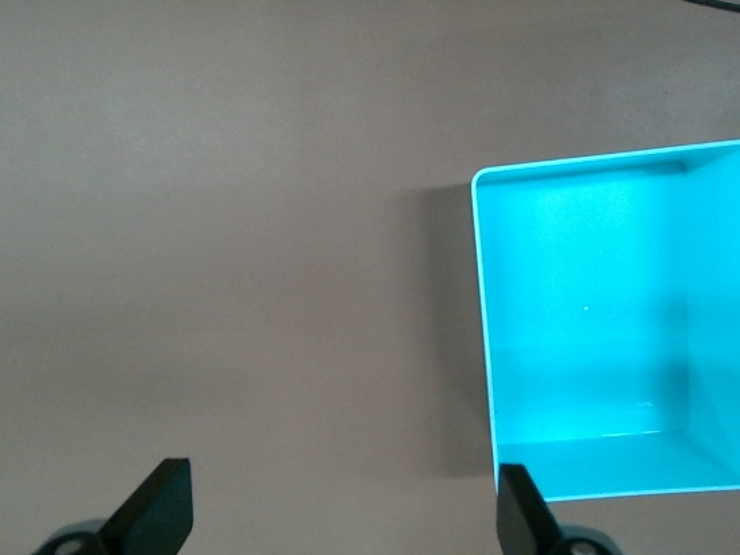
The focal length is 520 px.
The turquoise bin at column 616, row 180: less than 20 centimeters from camera? (yes/no)
no
What's the camera depth reading for the spot at column 263, row 361? Reply in plain English.
Its depth is about 57.0 centimeters.
How far does the camera sit from the spot at column 713, row 345? Reply in plain English.
Estimated at 50.5 centimeters.
Please report the distance between the lens and the spot at column 716, row 448. Reply in plain English.
Estimated at 50.7 centimeters.
Work out how far the spot at column 259, row 435 is from the camera's viewpoint. Reply in plain English.
About 58.4 centimeters.
